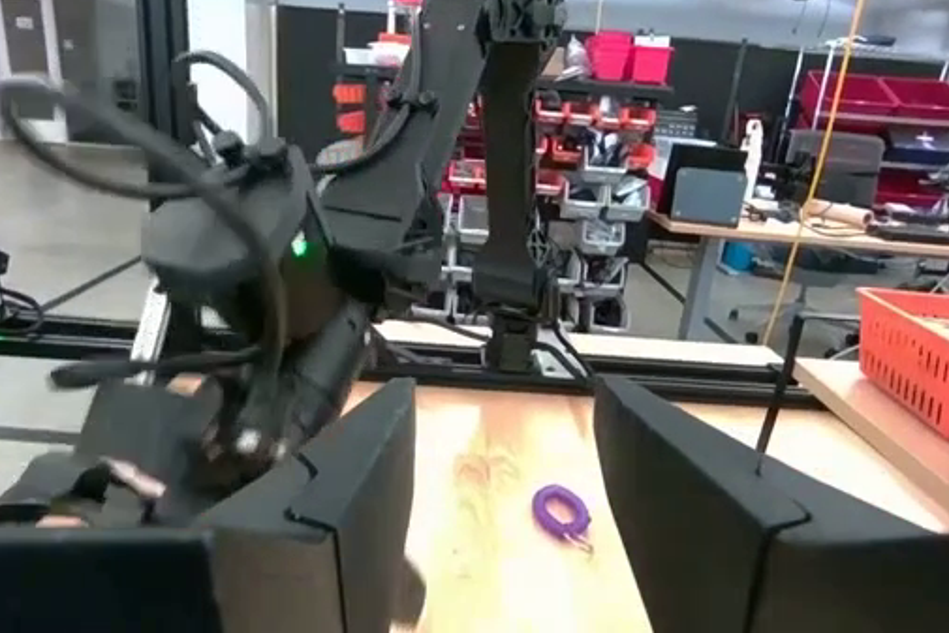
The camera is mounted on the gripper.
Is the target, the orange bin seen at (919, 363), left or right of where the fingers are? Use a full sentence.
To bring the tool in line with the orange bin seen at (919, 363), nudge it right.
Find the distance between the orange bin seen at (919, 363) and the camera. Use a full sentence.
The orange bin seen at (919, 363) has a depth from the camera of 339 millimeters.
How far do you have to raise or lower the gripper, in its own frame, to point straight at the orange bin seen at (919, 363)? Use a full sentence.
For the arm to point straight at the orange bin seen at (919, 363), its up/down shift in the gripper's frame is 97 millimeters down.
